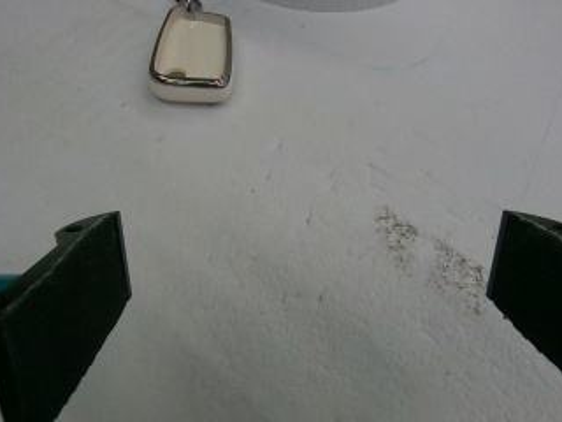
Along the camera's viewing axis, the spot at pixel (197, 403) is 4.7 inches out.
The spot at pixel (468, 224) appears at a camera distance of 6.4 inches.
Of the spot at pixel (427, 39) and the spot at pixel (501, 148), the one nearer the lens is the spot at pixel (501, 148).
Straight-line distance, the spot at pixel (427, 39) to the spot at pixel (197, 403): 9.1 inches.
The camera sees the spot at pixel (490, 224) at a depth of 6.5 inches.
